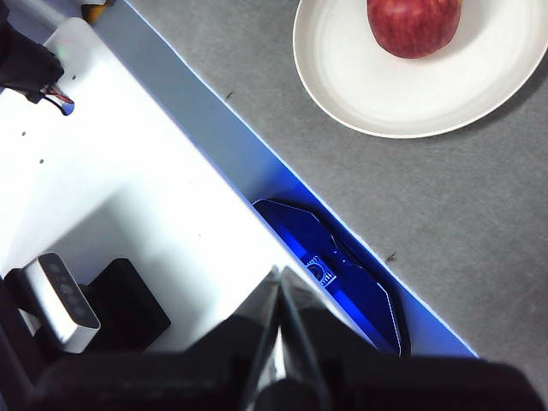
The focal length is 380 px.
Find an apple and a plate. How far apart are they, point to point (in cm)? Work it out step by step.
Apple: pixel (414, 24), depth ≈ 27.5 cm
Plate: pixel (377, 93), depth ≈ 33.2 cm
Difference across the image ≈ 3.5 cm
Depth difference = 33.2 - 27.5 = 5.7 cm
Total distance = sqrt(difference across the image^2 + depth difference^2) = sqrt(3.5^2 + 5.7^2) = 6.7 cm
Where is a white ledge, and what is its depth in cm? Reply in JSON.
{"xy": [129, 197], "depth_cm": 39.2}
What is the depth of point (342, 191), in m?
0.332
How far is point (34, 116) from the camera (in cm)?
45.9
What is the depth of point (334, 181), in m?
0.336
